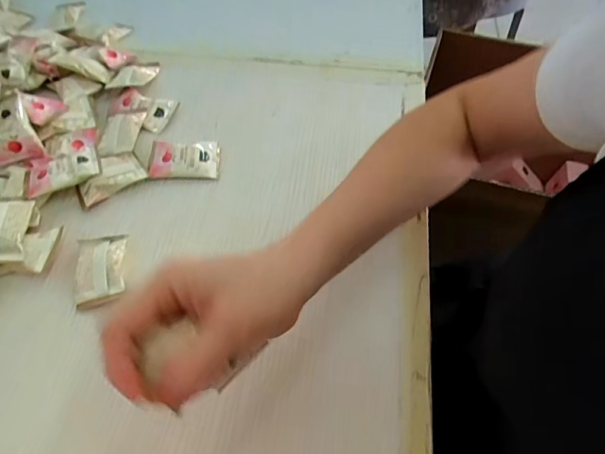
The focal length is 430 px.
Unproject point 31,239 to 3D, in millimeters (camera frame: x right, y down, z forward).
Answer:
(-229, 11, 363)

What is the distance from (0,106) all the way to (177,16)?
3.890ft

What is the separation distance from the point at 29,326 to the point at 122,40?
1.256 feet

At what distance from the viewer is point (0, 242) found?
34.9 centimetres

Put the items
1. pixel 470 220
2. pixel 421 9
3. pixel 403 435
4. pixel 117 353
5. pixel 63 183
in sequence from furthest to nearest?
pixel 421 9
pixel 470 220
pixel 63 183
pixel 403 435
pixel 117 353

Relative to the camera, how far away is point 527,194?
57.1cm

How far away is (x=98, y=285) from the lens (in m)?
0.34

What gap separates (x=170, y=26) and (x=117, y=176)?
1.27m

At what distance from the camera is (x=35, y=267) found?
13.83 inches

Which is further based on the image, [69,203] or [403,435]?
[69,203]

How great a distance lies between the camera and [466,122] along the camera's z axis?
1.047 ft

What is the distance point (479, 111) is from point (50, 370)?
399 millimetres

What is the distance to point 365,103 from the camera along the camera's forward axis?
49.9cm

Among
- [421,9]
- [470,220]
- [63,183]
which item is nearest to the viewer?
[63,183]

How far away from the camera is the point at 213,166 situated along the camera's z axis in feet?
1.39

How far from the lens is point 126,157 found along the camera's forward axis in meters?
0.42

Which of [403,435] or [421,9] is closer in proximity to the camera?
[403,435]

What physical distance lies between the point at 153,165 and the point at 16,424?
24.3 centimetres

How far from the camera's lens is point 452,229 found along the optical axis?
0.63 metres

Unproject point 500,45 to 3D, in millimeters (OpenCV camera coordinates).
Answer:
(363, -332, 780)

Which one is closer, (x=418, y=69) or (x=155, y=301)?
(x=155, y=301)

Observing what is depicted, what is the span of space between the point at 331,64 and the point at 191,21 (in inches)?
46.38

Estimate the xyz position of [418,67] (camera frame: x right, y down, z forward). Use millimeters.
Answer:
(140, -191, 512)
